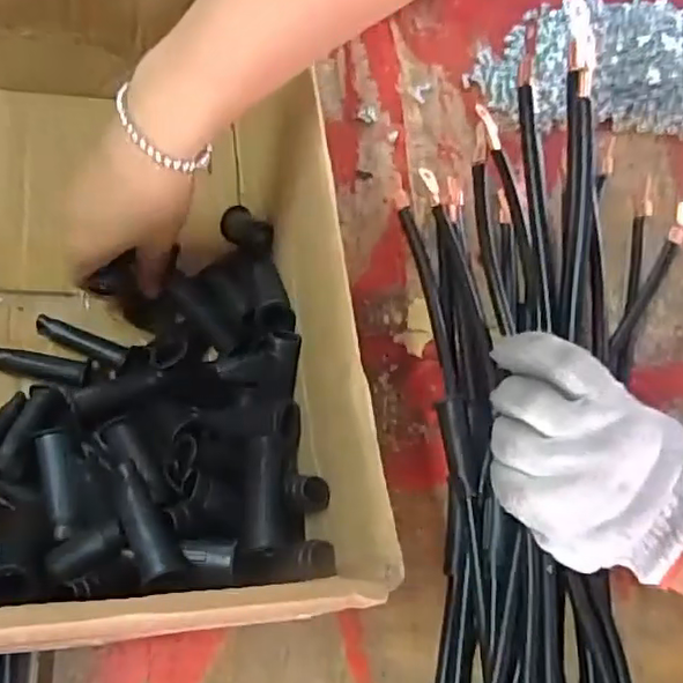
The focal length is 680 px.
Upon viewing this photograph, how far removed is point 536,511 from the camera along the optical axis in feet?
1.198

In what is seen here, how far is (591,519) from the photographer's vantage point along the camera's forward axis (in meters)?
0.362

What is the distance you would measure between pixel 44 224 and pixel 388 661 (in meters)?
0.354

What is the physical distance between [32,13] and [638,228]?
1.464 feet

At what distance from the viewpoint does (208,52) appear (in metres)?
0.314

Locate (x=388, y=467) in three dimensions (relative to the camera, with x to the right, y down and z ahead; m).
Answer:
(0.028, 0.084, 0.449)

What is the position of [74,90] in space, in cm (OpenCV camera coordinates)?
(-20.1, -18.4, 49.7)

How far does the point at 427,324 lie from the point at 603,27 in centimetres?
30.1

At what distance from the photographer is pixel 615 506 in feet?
1.193

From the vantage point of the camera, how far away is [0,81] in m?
0.479

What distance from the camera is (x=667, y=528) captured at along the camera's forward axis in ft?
1.245

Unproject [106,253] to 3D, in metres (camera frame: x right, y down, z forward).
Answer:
(-0.130, -0.047, 0.360)

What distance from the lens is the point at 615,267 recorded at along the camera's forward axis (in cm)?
53.3

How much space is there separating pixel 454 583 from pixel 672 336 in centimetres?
23.8

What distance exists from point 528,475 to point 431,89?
350 millimetres

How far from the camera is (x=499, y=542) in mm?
396

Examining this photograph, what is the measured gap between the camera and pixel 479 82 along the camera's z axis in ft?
1.948
